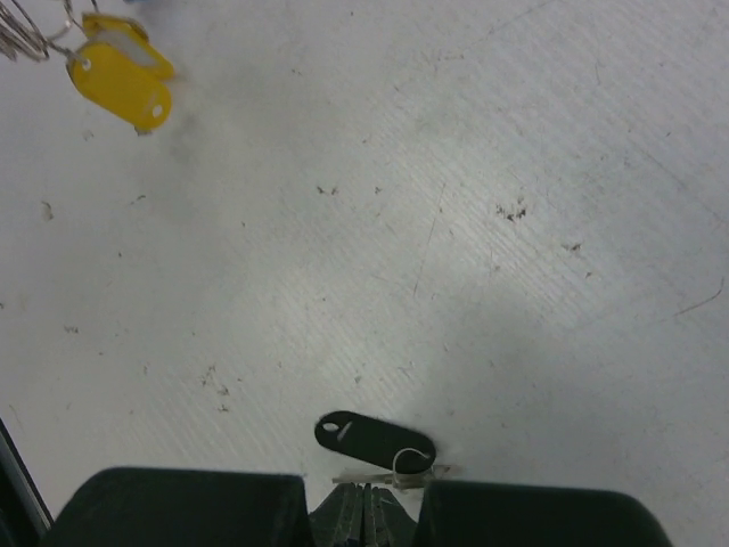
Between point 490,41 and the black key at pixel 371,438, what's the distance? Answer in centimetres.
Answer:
About 16.5 centimetres
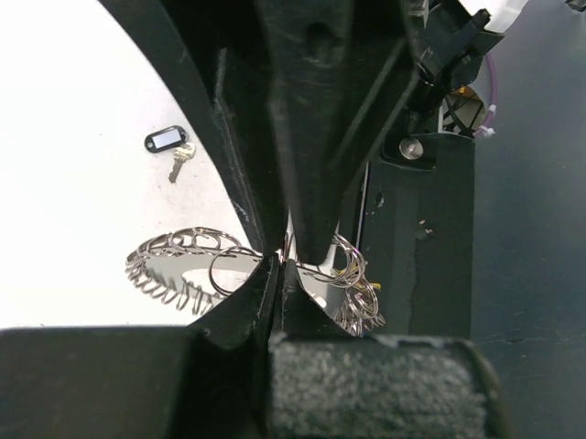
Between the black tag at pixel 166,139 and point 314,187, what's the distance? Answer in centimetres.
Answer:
About 35.4 centimetres
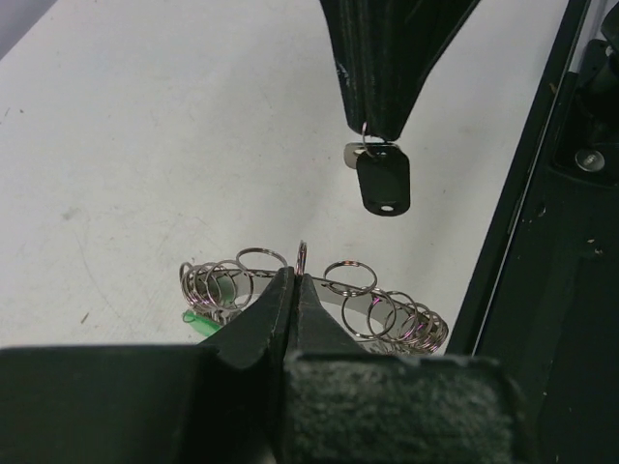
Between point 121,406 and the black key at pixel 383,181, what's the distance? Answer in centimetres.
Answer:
About 14.8 centimetres
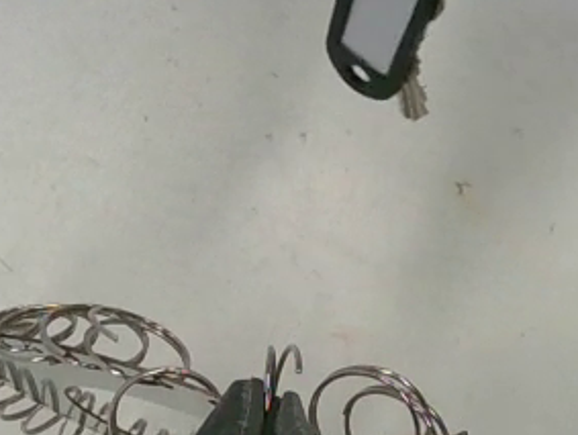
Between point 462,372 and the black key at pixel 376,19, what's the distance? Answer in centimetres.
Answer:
About 23.5 centimetres
